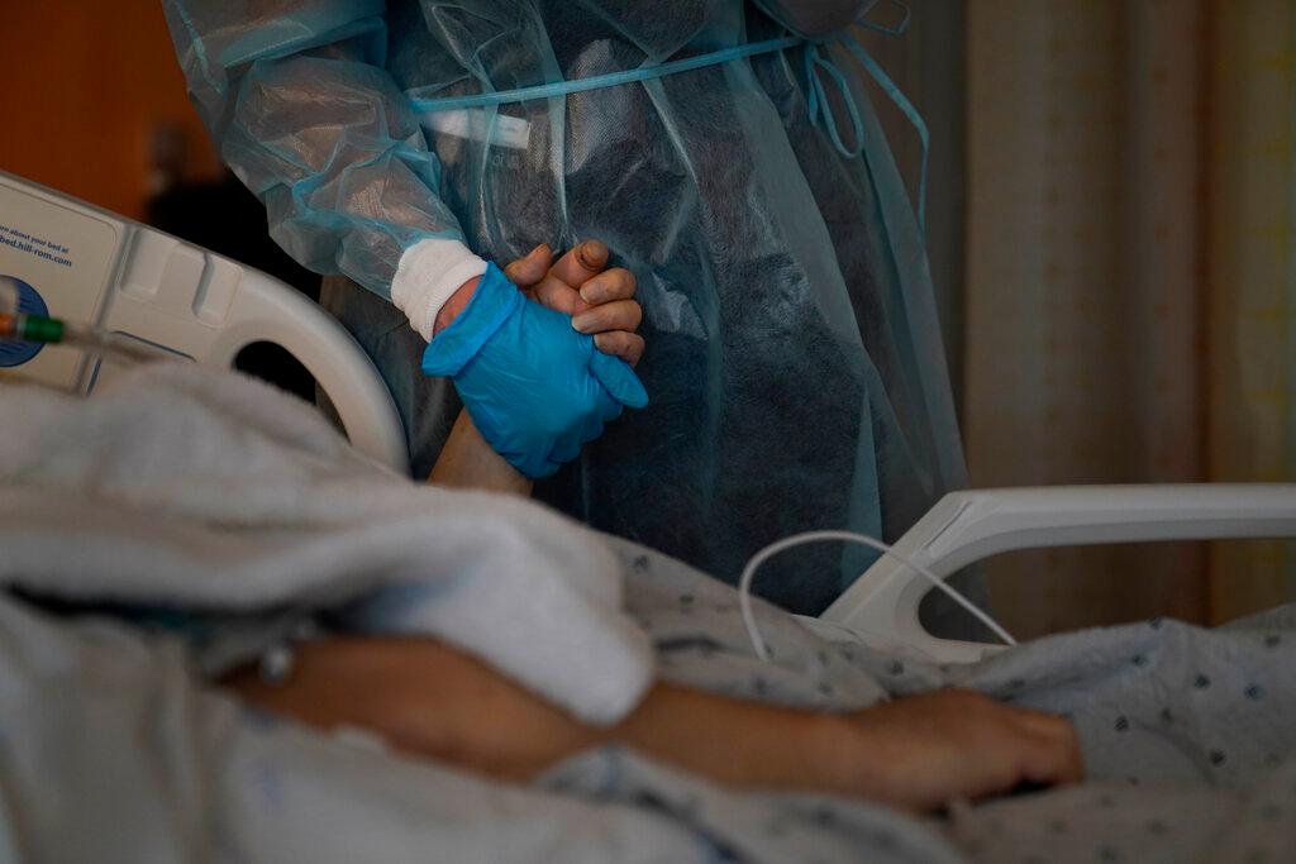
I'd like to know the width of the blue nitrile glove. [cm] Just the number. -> 9.9
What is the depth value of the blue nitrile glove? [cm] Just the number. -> 119.1
